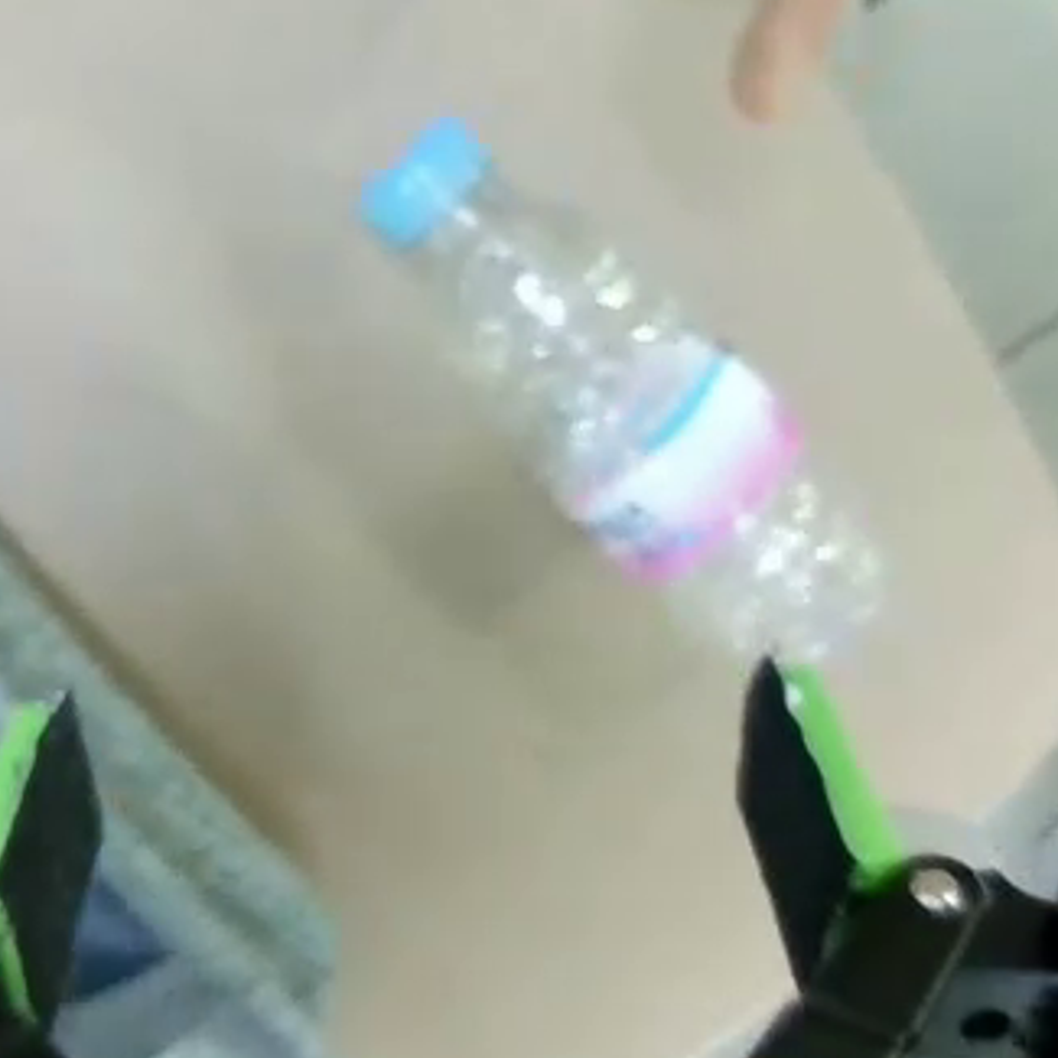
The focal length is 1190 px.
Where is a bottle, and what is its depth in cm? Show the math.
Location: (659, 441)
Opposite edges: (544, 475), (694, 326)
Size in the image = sqrt((694 - 544)**2 + (475 - 326)**2) = 211 px
Real size ~ 5.1 cm
Distance = focal length * real size / size in the image = 1190 * 5.1 / 211 = 28.8 cm
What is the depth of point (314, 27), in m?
0.298
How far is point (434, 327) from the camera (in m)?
0.307
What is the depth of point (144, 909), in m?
0.232
